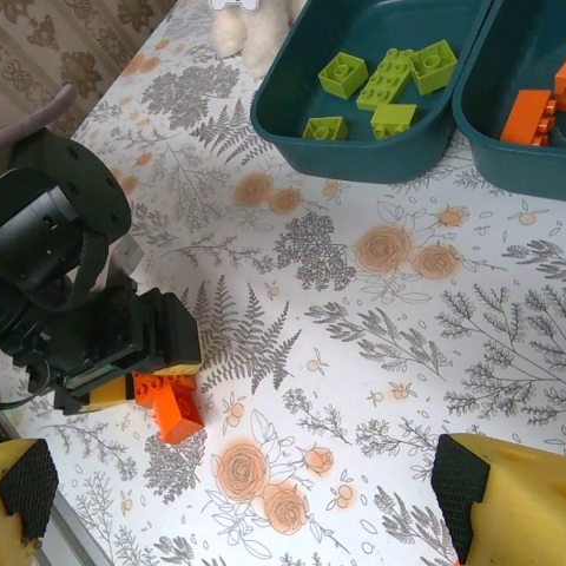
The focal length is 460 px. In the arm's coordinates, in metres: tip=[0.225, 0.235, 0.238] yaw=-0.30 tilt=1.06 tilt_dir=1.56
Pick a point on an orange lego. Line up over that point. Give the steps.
Orange lego: at (531, 123)
Where the gripper would land: (419, 524)
Offset right in the picture ≈ 0.127 m
Offset up in the picture ≈ 0.229 m
Picture right, in the arm's axes = (cos(yaw), sin(yaw)) = (cos(-0.30), sin(-0.30)) = (0.955, -0.296)
Picture up, in the arm's axes = (-sin(yaw), cos(yaw)) = (0.296, 0.955)
Move = offset right × picture right + offset up × picture up = 0.127 × (0.955, -0.296) + 0.229 × (0.296, 0.955) = (0.189, 0.181) m
Goal = tip + move = (0.225, 0.235) + (0.189, 0.181) = (0.414, 0.416) m
Distance to move = √(0.189² + 0.181²) = 0.262 m
Lined up before the move (within 0.02 m)? 0.262 ≥ 0.02, so no
